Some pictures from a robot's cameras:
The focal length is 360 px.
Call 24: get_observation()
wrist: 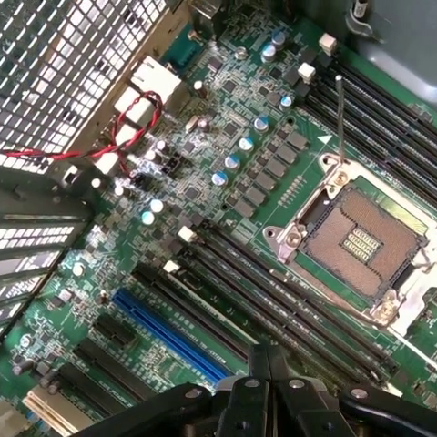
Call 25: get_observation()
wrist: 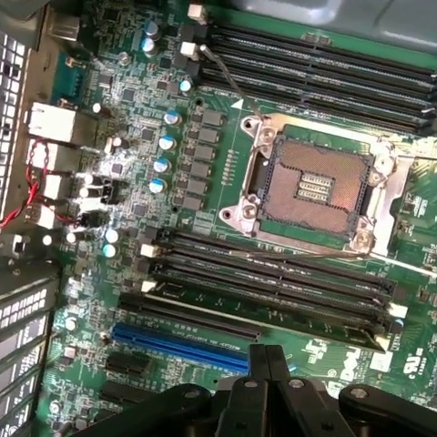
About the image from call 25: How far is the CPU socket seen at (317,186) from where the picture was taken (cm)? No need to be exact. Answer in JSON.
{"result_cm": 22}
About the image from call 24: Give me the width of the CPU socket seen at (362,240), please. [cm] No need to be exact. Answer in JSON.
{"result_cm": 9}
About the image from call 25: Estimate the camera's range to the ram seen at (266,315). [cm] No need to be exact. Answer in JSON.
{"result_cm": 20}
